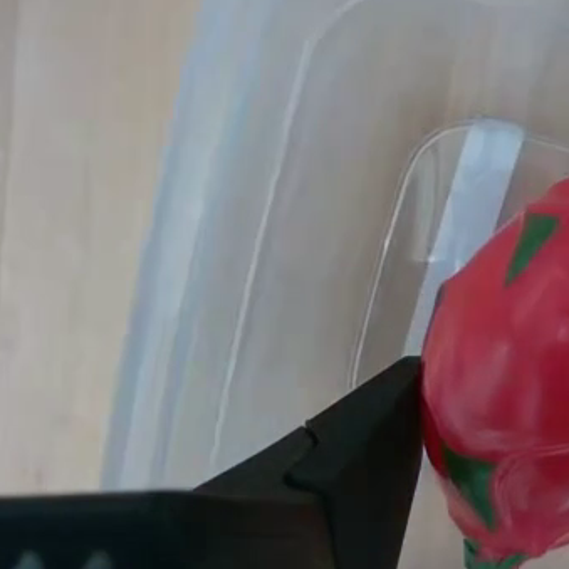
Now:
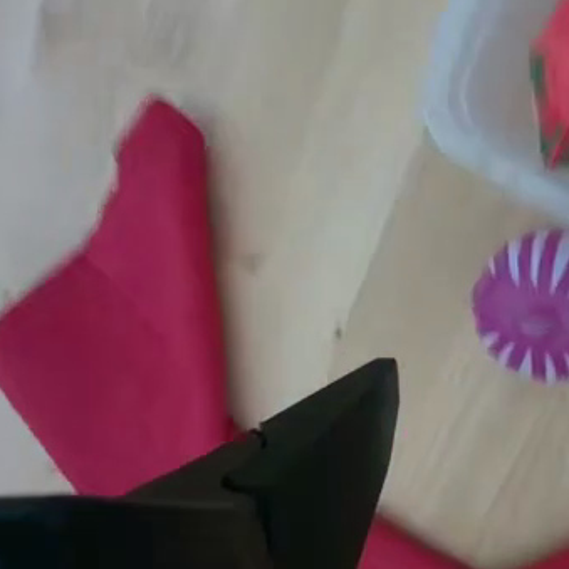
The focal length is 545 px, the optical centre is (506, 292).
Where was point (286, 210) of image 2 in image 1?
out of view
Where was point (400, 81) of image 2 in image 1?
[115, 443]
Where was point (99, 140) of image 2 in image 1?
out of view
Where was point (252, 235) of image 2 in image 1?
out of view
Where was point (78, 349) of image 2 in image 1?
out of view
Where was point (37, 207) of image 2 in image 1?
out of view
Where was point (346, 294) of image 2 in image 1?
out of view
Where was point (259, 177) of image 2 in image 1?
out of view
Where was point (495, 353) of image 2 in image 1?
out of view
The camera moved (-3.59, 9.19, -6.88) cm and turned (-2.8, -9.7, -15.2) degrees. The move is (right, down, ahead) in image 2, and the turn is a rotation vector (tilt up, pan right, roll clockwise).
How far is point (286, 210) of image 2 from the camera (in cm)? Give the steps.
Same point in image 1: out of view, so can't triangulate
Depth by eye ≈ 23.9 cm
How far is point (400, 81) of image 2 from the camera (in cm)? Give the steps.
Same point in image 1: (115, 443)
Lens distortion: small
Without the rotation = (115, 443) rotated by (2.8, 9.7, 15.2) degrees = (223, 317)
Shift in y = 317 - 81 = 236 px
Pixels from centre = 317 - 292 = 25 px
Depth = (focal length · move down - pixels from centre · move ahead) / shift = (545 · 9.19 - 25 · (-6.88)) / 236 = (5008.55 - (-172)) / 236 = 5180.55 / 236 = 22.0 cm
